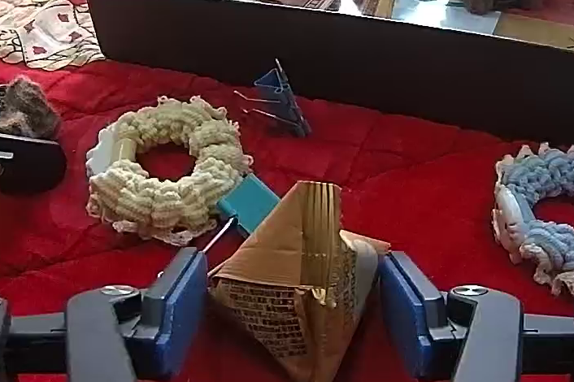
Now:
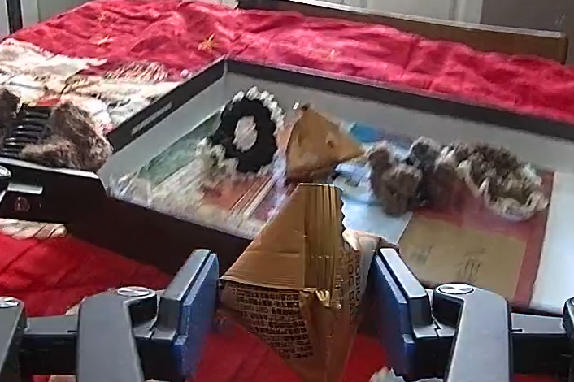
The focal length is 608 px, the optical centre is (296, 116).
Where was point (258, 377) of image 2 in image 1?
[353, 178]
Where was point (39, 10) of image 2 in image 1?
out of view
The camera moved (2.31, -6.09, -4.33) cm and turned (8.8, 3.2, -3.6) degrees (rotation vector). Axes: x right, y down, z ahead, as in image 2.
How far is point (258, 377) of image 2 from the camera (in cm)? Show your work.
Same point in image 1: (353, 178)
Lens distortion: too large to triangulate
Estimated depth ≈ 25.4 cm
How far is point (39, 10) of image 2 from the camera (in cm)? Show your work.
Same point in image 1: out of view, so can't triangulate
Estimated depth ≈ 210.0 cm
